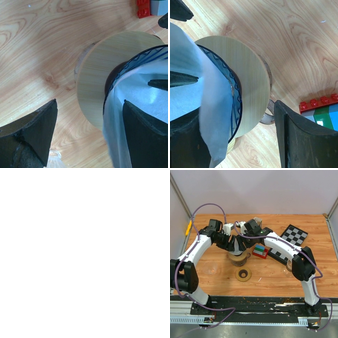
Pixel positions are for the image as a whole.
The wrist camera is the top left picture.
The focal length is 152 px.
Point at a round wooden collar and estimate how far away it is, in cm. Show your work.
Pixel: (97, 84)
Endpoints: (80, 106), (135, 31)
Size in pixels = sqrt((135 - 80)**2 + (106 - 31)**2) = 93 px
Real size ~ 9.6 cm
Distance = focal length * real size / size in pixels = 152 * 9.6 / 93 = 15.7 cm
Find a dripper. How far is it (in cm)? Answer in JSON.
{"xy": [163, 55], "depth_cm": 11.4}
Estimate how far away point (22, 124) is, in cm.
8.6
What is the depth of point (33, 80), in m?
0.249
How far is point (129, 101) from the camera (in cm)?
14.5
